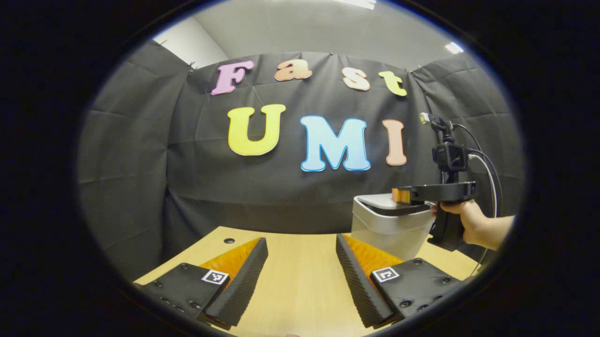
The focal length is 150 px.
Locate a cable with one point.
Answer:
(491,178)

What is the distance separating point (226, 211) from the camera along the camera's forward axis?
78.6 cm

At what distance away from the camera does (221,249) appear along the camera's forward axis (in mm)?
564

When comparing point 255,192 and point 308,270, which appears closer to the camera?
point 308,270

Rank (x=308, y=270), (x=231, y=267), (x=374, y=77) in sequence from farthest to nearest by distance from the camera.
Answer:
(x=374, y=77) → (x=308, y=270) → (x=231, y=267)

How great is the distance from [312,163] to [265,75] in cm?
74.3

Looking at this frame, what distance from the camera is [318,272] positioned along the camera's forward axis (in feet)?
1.469

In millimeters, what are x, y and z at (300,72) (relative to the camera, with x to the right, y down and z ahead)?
(9, -731, 761)

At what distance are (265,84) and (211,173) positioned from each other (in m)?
0.708

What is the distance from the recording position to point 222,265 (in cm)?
7.9

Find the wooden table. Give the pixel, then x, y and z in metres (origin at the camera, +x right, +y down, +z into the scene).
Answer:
[290,281], at (-0.028, 0.432, 0.396)

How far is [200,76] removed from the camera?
761mm

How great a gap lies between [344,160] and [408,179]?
0.480 meters

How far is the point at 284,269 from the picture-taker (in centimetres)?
47.0

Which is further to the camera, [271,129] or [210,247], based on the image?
[271,129]

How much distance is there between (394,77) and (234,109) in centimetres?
114.2

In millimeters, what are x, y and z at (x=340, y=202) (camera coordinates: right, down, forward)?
(228, 186, 782)

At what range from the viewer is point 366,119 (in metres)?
0.745

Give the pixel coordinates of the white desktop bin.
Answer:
(391, 229)

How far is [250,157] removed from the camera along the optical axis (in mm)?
780
